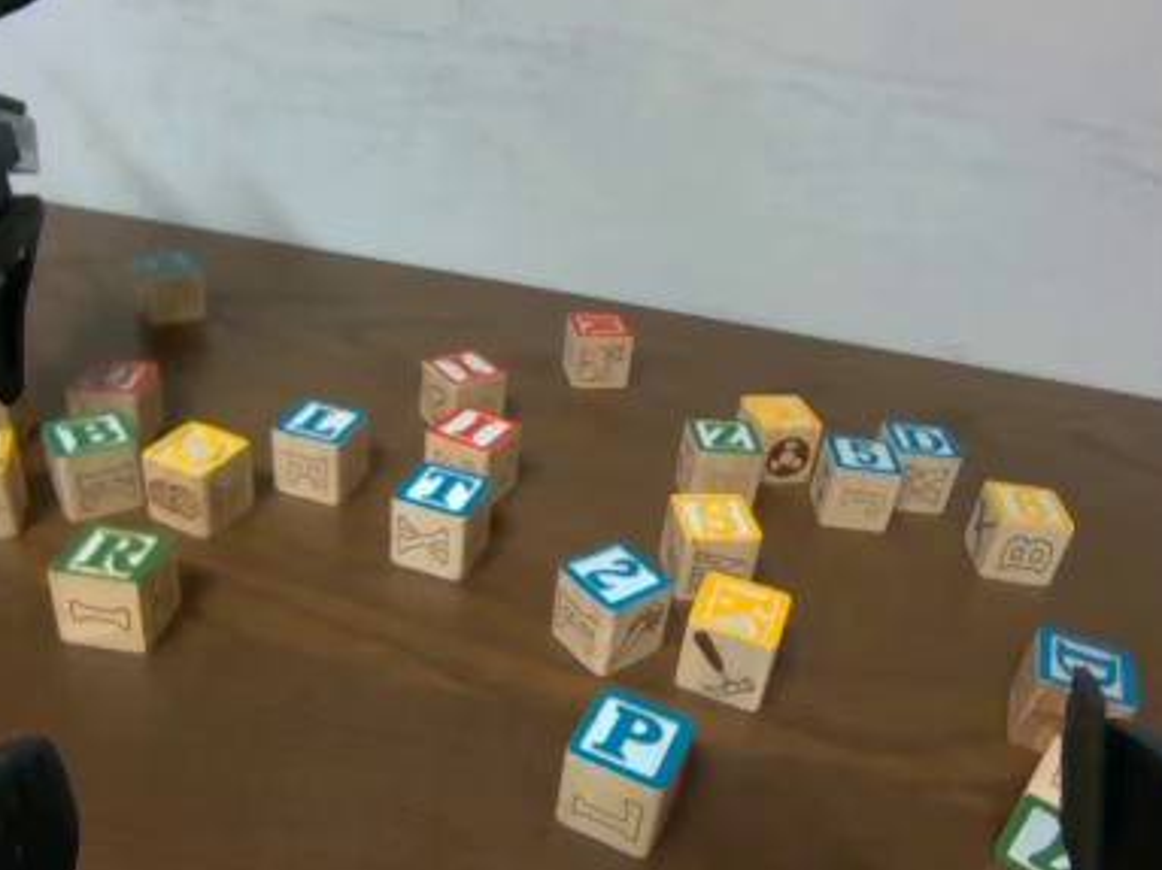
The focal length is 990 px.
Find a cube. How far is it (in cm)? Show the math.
Position in the image: (626, 747)
Endpoints: (595, 838), (648, 702)
Size in pixels = sqrt((648 - 595)**2 + (838 - 702)**2) = 146 px
True size ~ 4.1 cm
Depth = focal length * true size / size in pixels = 990 * 4.1 / 146 = 27.8 cm
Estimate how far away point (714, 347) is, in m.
0.58
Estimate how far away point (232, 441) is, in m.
0.38
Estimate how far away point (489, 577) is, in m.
0.38
